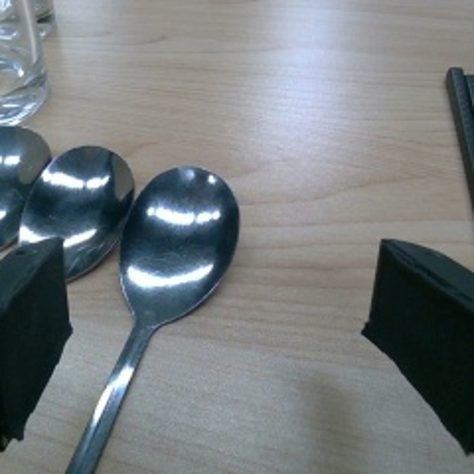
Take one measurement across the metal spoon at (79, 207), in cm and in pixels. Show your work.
Actual size ≈ 3.2 cm
Edge pixels: (41, 178), (116, 235)
Size in the image = √((116 - 41)² + (235 - 178)²) = 94 px
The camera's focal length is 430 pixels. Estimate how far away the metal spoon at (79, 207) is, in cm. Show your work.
Depth = focal length × actual size / size in the image = 430 × 3.2 / 94 = 14.6 cm
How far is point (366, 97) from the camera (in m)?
0.20
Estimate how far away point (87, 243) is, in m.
0.14
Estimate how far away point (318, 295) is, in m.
0.13
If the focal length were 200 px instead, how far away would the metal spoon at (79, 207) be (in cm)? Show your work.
Depth = focal length × actual size / size in the image = 200 × 3.2 / 94 = 6.8 cm
